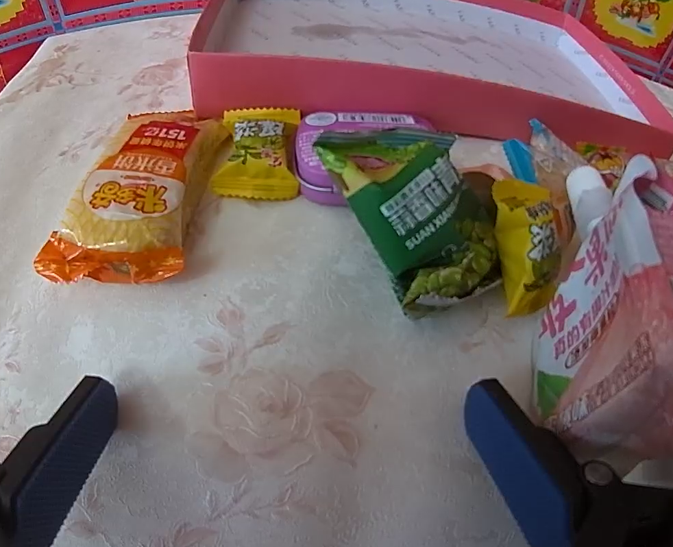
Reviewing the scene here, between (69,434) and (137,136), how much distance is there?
118mm

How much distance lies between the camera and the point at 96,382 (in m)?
0.10

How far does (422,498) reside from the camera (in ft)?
0.35

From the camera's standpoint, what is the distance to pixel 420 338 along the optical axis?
0.447ft

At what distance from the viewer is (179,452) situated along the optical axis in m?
0.11

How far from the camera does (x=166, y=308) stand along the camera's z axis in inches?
5.23

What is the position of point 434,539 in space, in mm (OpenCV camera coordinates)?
(30, 76, 101)

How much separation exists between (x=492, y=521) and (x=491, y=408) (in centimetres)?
4.0

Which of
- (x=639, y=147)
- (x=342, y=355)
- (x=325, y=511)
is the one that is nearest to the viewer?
(x=325, y=511)

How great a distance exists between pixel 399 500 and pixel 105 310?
11.4cm

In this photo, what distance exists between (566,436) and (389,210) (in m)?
0.08

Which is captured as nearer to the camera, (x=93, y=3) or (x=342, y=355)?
(x=342, y=355)

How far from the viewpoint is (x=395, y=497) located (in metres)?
0.11

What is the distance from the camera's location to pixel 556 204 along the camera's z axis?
0.464ft

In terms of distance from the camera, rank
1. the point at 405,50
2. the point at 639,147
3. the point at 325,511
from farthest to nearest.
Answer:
the point at 405,50 > the point at 639,147 > the point at 325,511

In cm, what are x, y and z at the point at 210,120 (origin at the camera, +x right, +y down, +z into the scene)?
(-5.4, -6.7, 16.9)

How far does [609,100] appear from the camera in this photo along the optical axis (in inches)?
10.09

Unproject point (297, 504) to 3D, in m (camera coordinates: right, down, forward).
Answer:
(-0.009, 0.064, 0.104)

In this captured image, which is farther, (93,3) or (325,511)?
(93,3)

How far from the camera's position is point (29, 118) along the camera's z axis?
7.32 inches

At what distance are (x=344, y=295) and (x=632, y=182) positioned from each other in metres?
0.10

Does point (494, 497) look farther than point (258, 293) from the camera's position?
No

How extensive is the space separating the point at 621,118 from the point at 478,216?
14.0 cm
